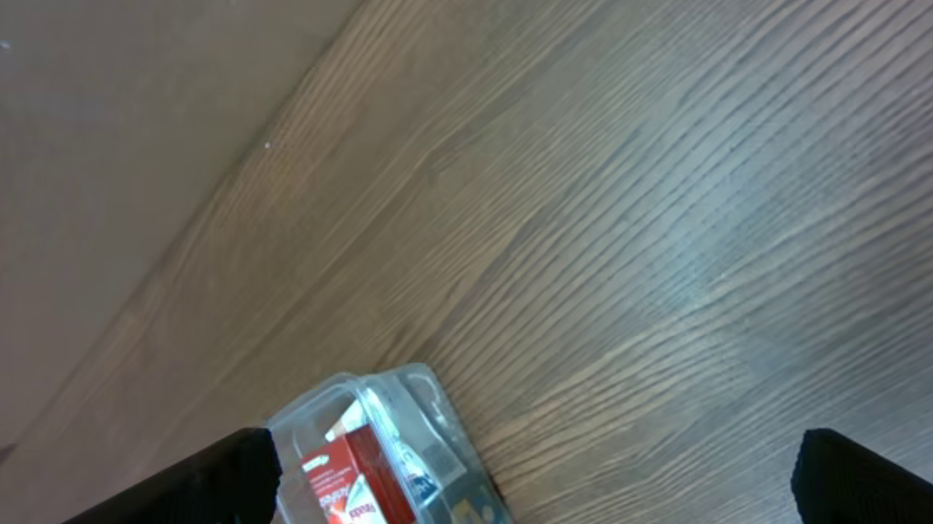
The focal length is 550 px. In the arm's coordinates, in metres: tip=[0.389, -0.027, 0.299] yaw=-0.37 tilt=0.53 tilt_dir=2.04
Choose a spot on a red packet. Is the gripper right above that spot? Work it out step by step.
Red packet: pixel (349, 472)
Spot straight below the gripper: (710, 278)
Offset right in the image ~ -0.259 m
Offset up in the image ~ -0.162 m
Image right, in the arm's axes = (cos(yaw), sin(yaw)) = (cos(-0.37), sin(-0.37)) = (0.932, -0.362)
Image up, in the arm's axes = (-sin(yaw), cos(yaw)) = (0.362, 0.932)
Move = offset right * image right + offset up * image up = -0.259 * (0.932, -0.362) + (-0.162) * (0.362, 0.932) = (-0.300, -0.057) m
Target = tip + move = (0.389, -0.027) + (-0.300, -0.057) = (0.089, -0.084) m
Distance to move = sqrt((-0.300)**2 + (-0.057)**2) = 0.305 m
Lined up (within 0.02 m)? 0.305 >= 0.02, so no
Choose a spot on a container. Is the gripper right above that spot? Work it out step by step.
Container: pixel (393, 402)
Spot straight below the gripper: (710, 278)
Offset right in the image ~ -0.245 m
Offset up in the image ~ -0.113 m
Image right, in the arm's axes = (cos(yaw), sin(yaw)) = (cos(-0.37), sin(-0.37)) = (0.932, -0.362)
Image up, in the arm's axes = (-sin(yaw), cos(yaw)) = (0.362, 0.932)
Move = offset right * image right + offset up * image up = -0.245 * (0.932, -0.362) + (-0.113) * (0.362, 0.932) = (-0.269, -0.017) m
Target = tip + move = (0.389, -0.027) + (-0.269, -0.017) = (0.120, -0.044) m
Distance to move = sqrt((-0.269)**2 + (-0.017)**2) = 0.270 m
Lined up (within 0.02 m)? 0.270 >= 0.02, so no
